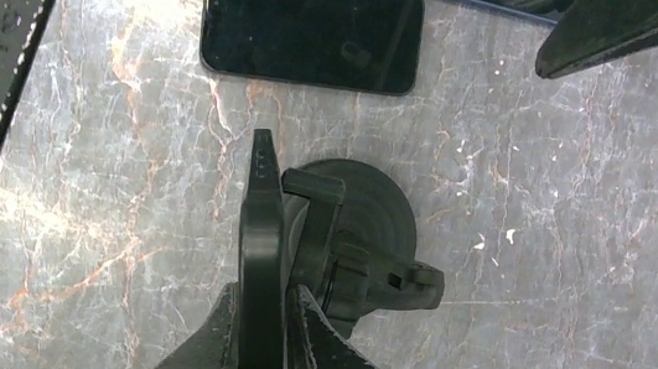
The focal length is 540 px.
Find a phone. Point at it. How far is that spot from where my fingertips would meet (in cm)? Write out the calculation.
Where the fingertips would meet: pixel (270, 292), depth: about 15.0 cm
Phone: pixel (302, 26), depth: about 34.9 cm
Forward = object depth - fingertip depth = 34.9 - 15.0 = 19.9 cm
Right of the fingertips: about 1.9 cm
Down from the fingertips: about -15.1 cm
Total distance = sqrt(forward^2 + right^2 + down^2) = sqrt(19.9^2 + 1.9^2 + (-15.1)^2) = 25.1 cm
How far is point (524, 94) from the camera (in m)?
0.384
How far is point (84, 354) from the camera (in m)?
0.363
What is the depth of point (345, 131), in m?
0.369
